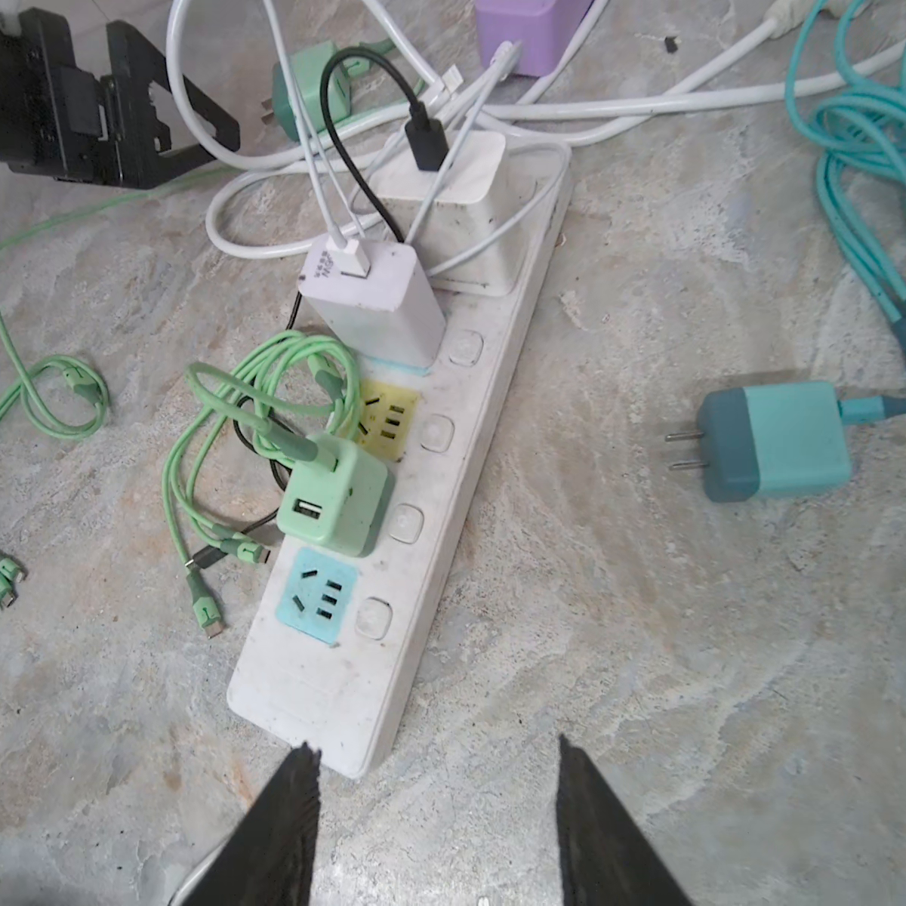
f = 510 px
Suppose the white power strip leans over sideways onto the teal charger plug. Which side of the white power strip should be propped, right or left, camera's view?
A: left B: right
B
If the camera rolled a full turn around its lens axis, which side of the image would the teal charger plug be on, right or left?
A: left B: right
B
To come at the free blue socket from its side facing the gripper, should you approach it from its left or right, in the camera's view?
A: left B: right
B
